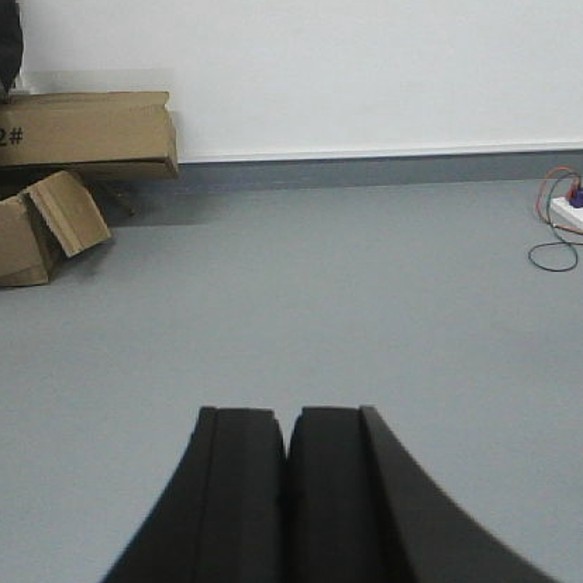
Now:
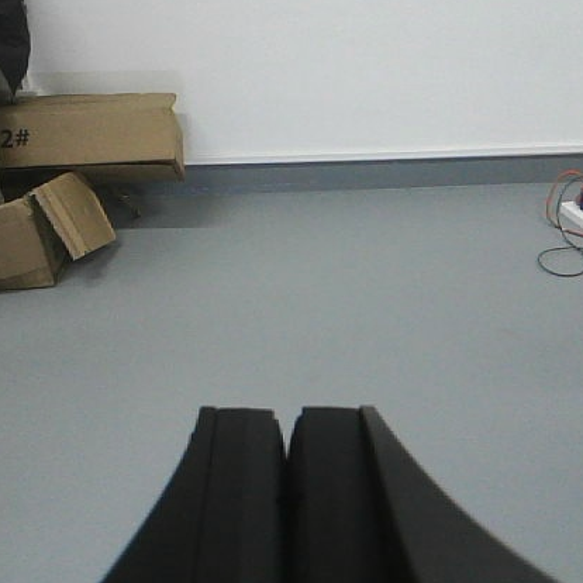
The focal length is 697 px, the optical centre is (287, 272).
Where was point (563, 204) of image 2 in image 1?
[554, 200]
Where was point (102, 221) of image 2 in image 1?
[96, 219]
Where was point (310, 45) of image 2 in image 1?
[302, 43]
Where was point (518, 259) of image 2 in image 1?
[510, 255]
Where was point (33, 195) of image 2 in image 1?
[27, 193]
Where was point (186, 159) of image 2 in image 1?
[180, 157]
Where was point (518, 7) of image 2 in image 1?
[509, 5]
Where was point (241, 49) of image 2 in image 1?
[234, 48]
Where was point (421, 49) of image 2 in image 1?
[413, 47]
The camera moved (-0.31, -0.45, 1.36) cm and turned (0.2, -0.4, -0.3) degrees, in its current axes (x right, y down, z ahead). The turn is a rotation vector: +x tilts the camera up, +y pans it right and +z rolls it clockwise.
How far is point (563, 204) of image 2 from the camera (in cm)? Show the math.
Same point in image 1: (554, 200)
Lens distortion: small
With the camera's turn undone = (554, 200) rotated by (-0.2, 0.4, 0.3) degrees = (560, 204)
Disparity in x = 560 - 563 = -3 px, too small to triangulate
Depth by eye ≈ 218.5 cm
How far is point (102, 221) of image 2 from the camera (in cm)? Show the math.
Same point in image 1: (96, 219)
Lens distortion: small
With the camera's turn undone = (96, 219) rotated by (-0.2, 0.4, 0.3) degrees = (102, 221)
Disparity in x = 102 - 102 = 0 px, too small to triangulate
Depth by eye ≈ 200.8 cm
